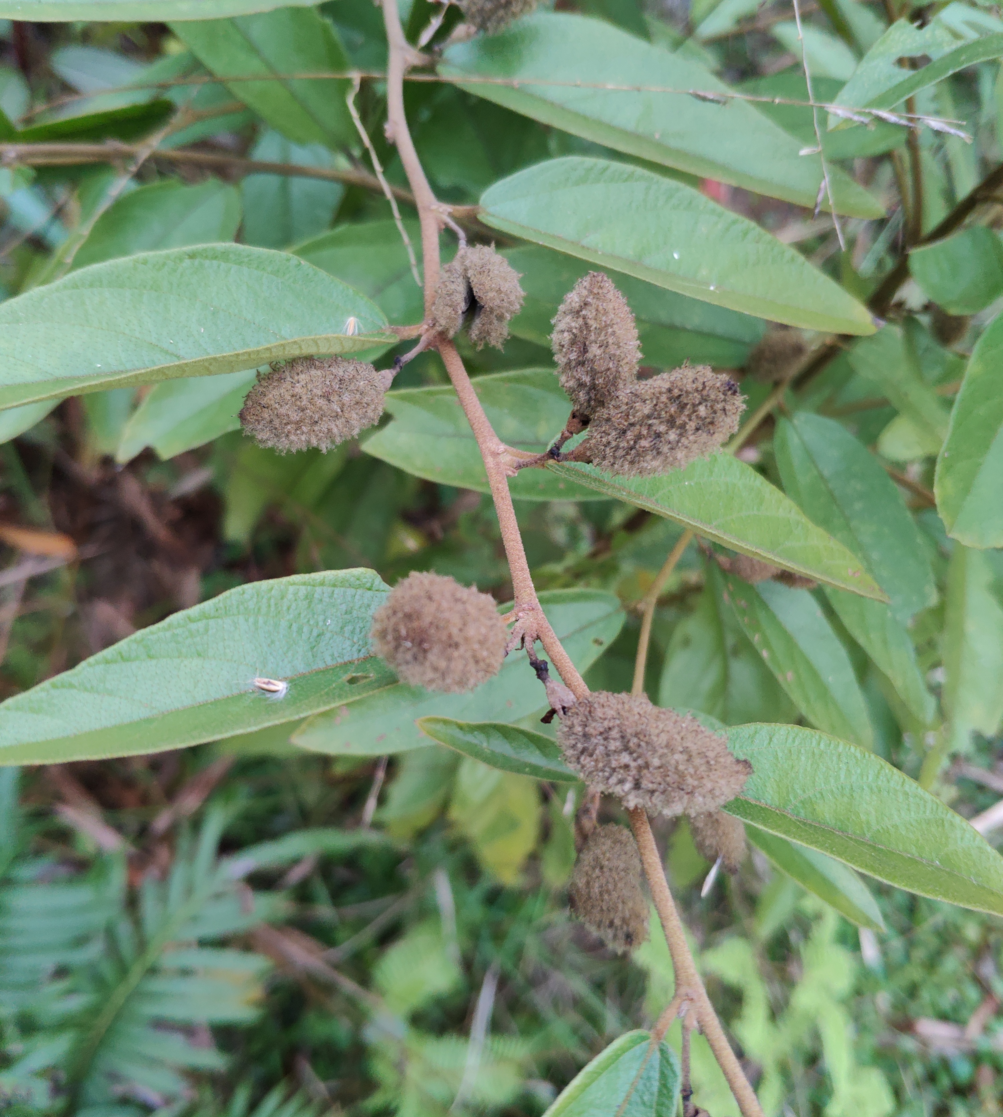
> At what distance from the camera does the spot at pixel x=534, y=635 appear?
approx. 10.9 cm
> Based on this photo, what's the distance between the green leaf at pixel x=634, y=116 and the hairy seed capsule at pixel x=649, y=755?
approx. 9.1 cm
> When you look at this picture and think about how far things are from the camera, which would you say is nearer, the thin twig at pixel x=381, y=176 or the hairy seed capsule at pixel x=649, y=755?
the hairy seed capsule
